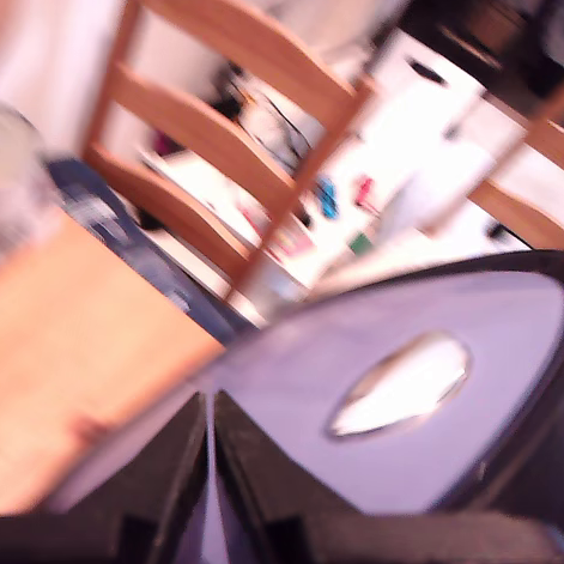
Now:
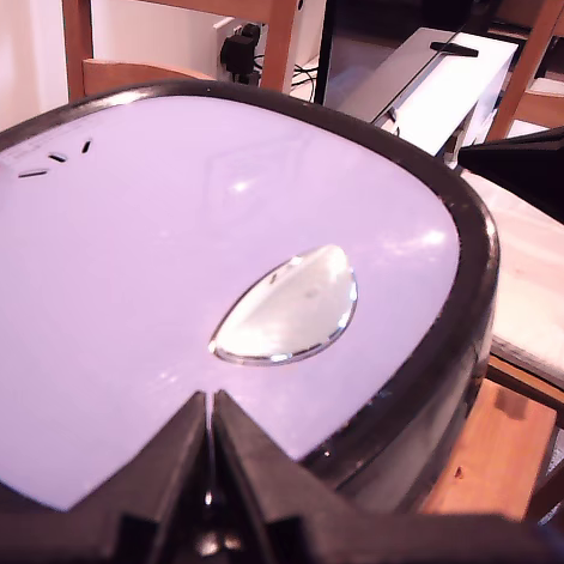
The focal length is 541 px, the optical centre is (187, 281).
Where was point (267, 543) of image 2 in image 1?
on the gripper
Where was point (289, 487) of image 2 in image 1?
on the gripper
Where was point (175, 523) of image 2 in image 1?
on the gripper
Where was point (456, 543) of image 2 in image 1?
on the gripper
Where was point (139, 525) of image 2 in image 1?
on the gripper
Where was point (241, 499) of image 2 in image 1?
on the gripper
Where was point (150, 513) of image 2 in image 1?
on the gripper
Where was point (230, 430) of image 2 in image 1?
on the gripper
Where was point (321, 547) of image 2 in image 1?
on the gripper
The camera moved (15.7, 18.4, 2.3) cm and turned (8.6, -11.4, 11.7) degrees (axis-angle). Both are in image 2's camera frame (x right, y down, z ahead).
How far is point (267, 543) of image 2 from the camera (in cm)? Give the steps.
Same point in image 1: it moves with the camera, so can't triangulate
Depth ≈ 7.3 cm
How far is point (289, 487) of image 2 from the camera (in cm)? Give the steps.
Same point in image 1: it moves with the camera, so can't triangulate
Depth ≈ 8.5 cm
